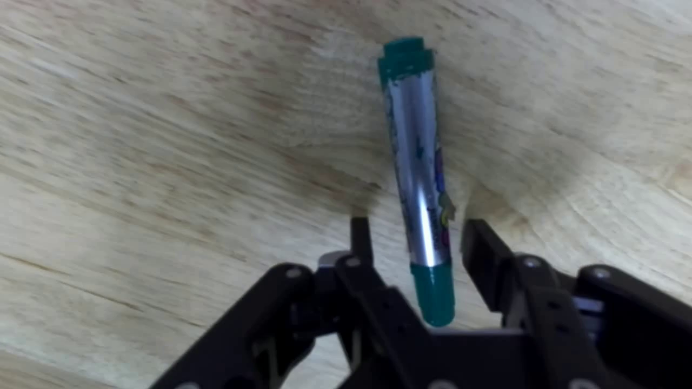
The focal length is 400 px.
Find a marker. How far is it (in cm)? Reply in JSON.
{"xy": [407, 62], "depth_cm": 13.2}
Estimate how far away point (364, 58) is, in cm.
14.9
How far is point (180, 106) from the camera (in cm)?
15.5
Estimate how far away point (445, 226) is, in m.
0.16
